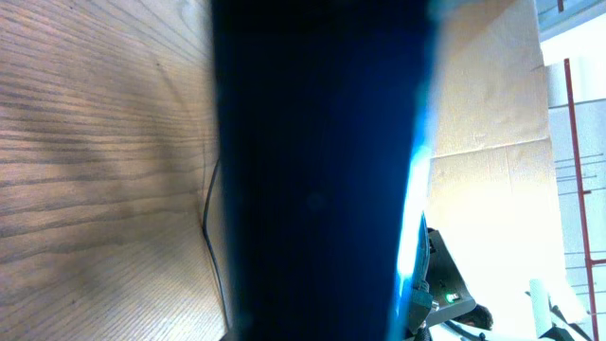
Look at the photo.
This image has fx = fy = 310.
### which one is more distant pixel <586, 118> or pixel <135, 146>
pixel <586, 118>

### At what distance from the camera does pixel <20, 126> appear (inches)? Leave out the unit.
7.1

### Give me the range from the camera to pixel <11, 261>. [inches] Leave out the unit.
6.5

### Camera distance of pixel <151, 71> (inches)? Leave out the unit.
13.0

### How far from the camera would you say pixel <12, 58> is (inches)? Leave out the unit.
7.2

